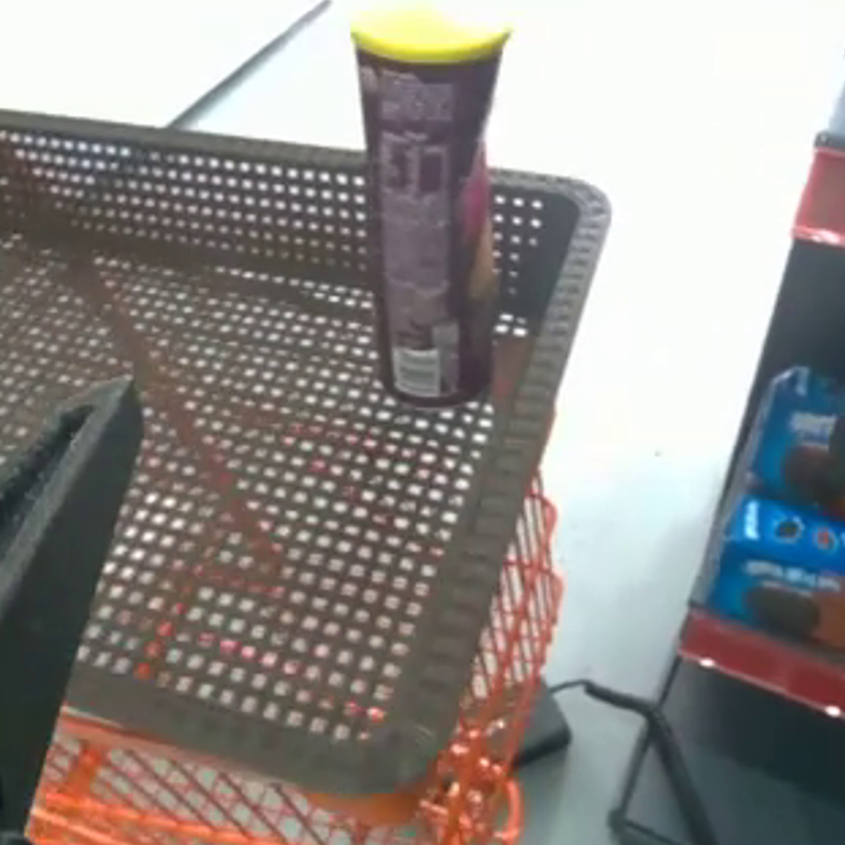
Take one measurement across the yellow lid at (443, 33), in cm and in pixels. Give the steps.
True span ≈ 5.9 cm
Opposite edges: (351, 33), (509, 33)
Span in pixels = 509 - 351 = 158 px
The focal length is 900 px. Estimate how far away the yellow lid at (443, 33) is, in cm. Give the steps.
Depth = focal length * true span / span in pixels = 900 * 5.9 / 158 = 33.6 cm
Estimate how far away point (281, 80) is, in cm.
209.3
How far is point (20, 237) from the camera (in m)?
0.610
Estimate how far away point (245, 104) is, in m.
2.029
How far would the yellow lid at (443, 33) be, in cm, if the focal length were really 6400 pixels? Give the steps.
Depth = focal length * true span / span in pixels = 6400 * 5.9 / 158 = 239.0 cm
